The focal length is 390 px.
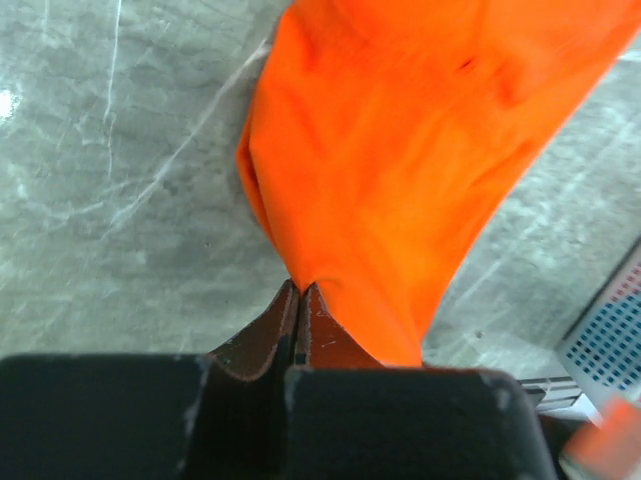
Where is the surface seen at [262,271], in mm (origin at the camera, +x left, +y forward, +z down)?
(35, 242, 18)

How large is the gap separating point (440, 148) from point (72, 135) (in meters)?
0.197

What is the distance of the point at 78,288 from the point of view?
0.194 meters

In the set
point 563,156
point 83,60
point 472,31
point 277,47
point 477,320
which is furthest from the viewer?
point 477,320

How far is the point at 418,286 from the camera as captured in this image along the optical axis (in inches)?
11.21

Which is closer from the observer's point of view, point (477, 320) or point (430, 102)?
point (430, 102)

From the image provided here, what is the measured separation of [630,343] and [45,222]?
0.587m

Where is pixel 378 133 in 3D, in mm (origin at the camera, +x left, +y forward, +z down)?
(-33, 217, -61)

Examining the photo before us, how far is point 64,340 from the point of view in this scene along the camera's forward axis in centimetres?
20.4

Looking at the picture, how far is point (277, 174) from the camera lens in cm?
18.6

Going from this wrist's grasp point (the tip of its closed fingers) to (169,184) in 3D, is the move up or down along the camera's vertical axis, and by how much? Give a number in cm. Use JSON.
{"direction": "up", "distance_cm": 4.6}

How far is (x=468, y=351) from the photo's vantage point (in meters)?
0.426

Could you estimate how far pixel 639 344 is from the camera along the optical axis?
0.457m

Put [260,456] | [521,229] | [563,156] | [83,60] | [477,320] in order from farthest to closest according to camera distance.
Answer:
[477,320], [521,229], [563,156], [83,60], [260,456]

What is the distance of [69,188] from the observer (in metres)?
0.170

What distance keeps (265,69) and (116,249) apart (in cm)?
11.4

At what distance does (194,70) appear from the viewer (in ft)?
0.558

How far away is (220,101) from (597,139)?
0.332 meters

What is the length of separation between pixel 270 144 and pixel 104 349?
14.8cm

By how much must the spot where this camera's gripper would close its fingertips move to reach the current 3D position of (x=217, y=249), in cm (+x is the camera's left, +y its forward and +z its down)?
(5.1, 7.0, -1.4)

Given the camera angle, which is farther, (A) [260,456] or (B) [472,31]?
(B) [472,31]

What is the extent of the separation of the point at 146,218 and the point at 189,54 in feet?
0.260

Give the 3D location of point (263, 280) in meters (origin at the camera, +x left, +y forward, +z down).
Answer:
(0.035, 0.246, 0.024)

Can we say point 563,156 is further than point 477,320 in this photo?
No

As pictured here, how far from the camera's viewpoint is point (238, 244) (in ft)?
0.737

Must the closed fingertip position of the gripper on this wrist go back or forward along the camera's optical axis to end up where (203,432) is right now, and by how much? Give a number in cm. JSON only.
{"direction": "back", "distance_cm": 11.1}

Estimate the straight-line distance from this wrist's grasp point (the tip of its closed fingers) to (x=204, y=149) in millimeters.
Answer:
89
